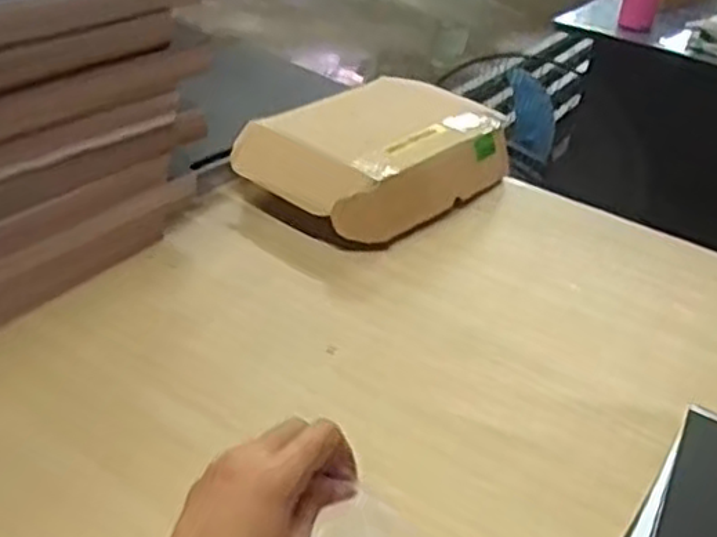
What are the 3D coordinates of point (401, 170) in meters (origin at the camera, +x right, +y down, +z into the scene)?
(0.052, -0.119, 1.002)

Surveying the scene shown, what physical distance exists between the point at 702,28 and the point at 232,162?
6.250 feet

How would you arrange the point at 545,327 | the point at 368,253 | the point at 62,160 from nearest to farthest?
1. the point at 62,160
2. the point at 545,327
3. the point at 368,253

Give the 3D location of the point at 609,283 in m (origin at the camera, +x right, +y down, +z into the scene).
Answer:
(0.291, 0.015, 0.973)

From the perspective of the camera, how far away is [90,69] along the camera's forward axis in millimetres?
779

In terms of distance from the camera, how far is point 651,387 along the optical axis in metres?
0.81

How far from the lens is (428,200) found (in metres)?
1.02

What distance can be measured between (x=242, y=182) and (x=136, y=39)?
332 millimetres

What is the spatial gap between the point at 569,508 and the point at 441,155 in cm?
48.8

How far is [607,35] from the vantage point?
2.57m

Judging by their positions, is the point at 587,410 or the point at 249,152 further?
the point at 249,152

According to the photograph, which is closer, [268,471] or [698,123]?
[268,471]

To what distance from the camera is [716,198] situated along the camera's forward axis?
8.378 ft

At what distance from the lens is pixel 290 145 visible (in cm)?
106.3

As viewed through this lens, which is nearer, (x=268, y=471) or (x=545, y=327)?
(x=268, y=471)

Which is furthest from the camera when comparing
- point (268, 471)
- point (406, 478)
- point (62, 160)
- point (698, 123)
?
point (698, 123)

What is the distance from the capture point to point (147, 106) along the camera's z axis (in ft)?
2.76

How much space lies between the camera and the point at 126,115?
82.5 cm

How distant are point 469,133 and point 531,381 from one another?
16.73 inches

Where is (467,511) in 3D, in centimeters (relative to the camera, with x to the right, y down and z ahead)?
(8.9, 19.3, 69.7)

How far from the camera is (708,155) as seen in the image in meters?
2.52

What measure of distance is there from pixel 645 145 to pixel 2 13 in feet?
7.35

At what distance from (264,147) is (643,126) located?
1.82 meters
